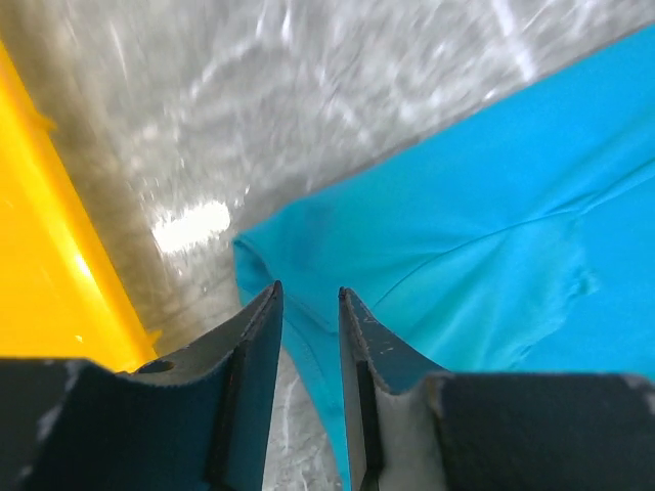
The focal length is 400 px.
Operator: Tell me which of point (187,185) and point (596,84) is more distant from the lens.
Robot: Point (596,84), it's more distant.
Operator: what depth is point (219,42) at
Robot: I'd estimate 231 mm.
Operator: Point (596,84) to point (187,185), how far?
Robot: Close to 279 mm.
Operator: Camera distance of point (631,168)?
Robot: 281 mm.
